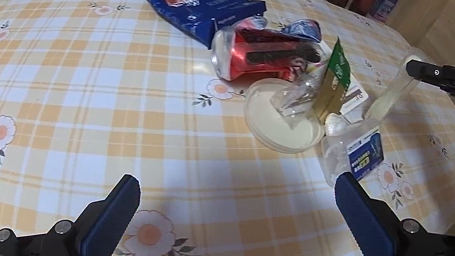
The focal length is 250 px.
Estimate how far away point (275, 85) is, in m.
0.266
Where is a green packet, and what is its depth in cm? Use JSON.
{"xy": [329, 99], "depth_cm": 25.2}
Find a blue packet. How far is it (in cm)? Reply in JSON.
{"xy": [192, 0], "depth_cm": 35.0}
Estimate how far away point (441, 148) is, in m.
0.333
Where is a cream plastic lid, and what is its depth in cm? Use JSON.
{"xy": [282, 136], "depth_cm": 24.3}
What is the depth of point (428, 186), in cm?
26.2
